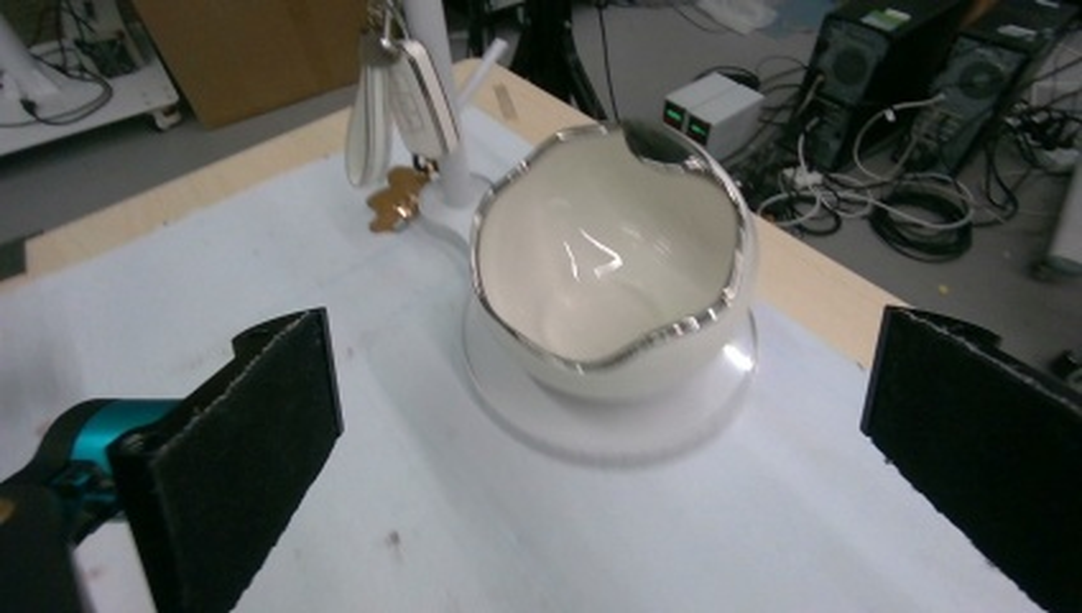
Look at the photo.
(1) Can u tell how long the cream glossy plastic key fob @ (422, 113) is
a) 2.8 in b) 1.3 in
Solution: a)
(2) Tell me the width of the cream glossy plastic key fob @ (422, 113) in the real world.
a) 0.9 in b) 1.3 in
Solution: b)
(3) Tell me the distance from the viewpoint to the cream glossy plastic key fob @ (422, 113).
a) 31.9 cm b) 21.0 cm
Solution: a)
